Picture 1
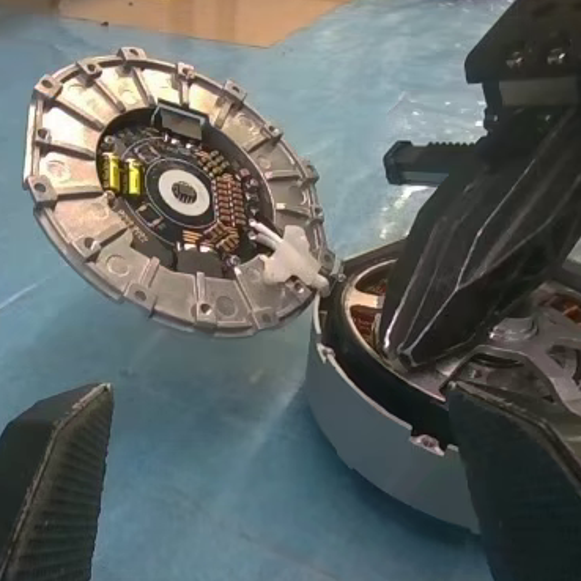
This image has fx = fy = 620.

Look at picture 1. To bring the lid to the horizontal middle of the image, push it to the right.
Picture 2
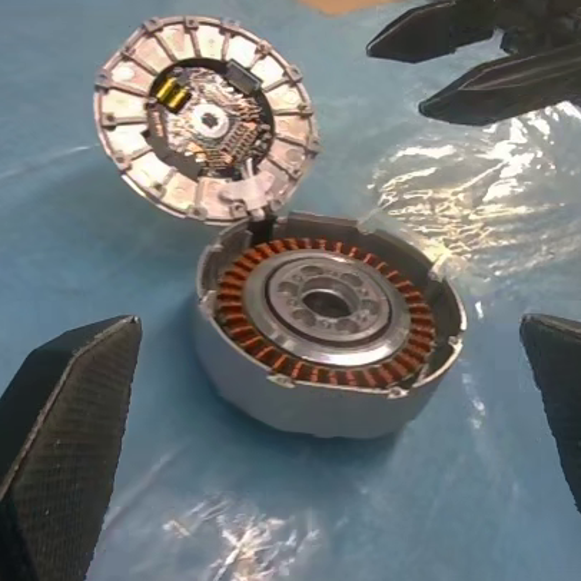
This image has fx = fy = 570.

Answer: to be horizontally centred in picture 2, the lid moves right.
